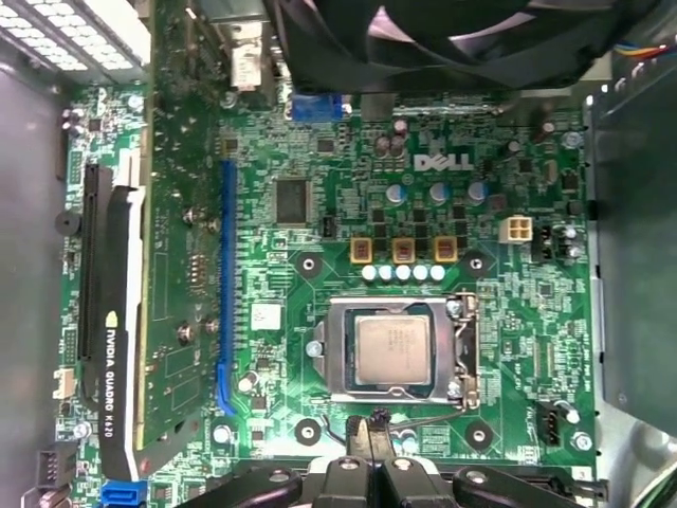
### the depth at the surface at <252, 234>?
Roughly 19.5 cm

### How far does the surface at <513, 318> sit from the motherboard socket at <394, 395>?
Roughly 6.3 cm

### how far away is the surface at <313, 250> from the camera in this shot
Roughly 19.2 cm

### What's the camera depth reading for the surface at <31, 21>?
Roughly 15.7 cm

### What is the distance between the surface at <252, 234> and the surface at <31, 21>, measured point to point?
Roughly 11.5 cm

### Estimate the true distance between the surface at <313, 250> and the surface at <460, 363>.
Roughly 8.2 cm

